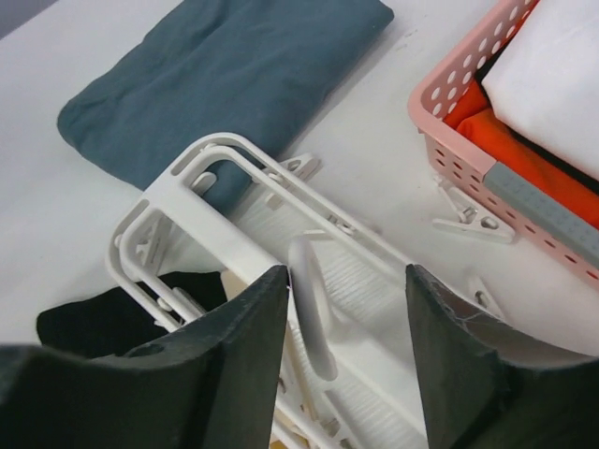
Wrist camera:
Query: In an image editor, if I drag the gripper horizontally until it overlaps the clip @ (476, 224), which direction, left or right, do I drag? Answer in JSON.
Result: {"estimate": "right"}
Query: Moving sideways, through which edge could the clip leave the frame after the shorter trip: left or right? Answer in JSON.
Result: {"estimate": "right"}
